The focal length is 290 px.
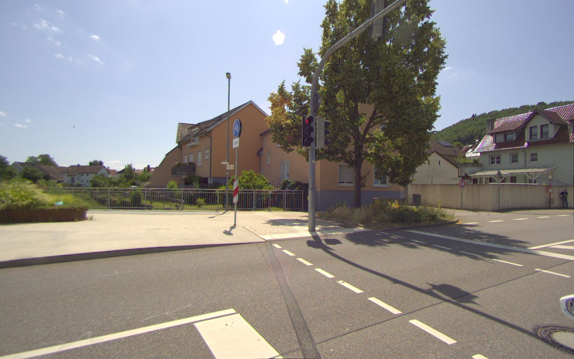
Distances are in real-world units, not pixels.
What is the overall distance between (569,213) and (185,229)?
22.7 meters

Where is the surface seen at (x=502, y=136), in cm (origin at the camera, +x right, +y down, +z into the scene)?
(2903, -589, 3994)

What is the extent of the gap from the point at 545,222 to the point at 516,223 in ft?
5.35

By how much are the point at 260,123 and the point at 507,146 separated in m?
32.1

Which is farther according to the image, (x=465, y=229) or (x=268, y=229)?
(x=465, y=229)

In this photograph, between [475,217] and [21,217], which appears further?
[475,217]

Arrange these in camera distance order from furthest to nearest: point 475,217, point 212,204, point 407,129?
1. point 212,204
2. point 475,217
3. point 407,129

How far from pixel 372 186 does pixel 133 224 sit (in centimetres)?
1590

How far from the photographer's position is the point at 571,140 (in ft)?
107

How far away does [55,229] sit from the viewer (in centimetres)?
718

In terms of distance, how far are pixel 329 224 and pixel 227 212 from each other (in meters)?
7.71

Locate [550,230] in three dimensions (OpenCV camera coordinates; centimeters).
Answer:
(935, 167, 1054)

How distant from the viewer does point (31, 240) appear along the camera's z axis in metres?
6.10

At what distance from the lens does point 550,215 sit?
1683 centimetres

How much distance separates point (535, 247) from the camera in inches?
283

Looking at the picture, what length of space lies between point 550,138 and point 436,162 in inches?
567

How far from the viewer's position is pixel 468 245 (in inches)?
289

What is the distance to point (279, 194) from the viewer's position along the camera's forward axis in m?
21.1

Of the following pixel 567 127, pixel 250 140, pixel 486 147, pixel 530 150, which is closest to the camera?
pixel 250 140

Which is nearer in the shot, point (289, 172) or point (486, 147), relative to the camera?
point (289, 172)

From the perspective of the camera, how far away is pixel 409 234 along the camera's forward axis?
861cm

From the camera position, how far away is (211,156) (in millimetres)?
29641

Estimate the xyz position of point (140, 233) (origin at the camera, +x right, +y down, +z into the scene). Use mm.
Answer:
(-3632, 1206, 7188)
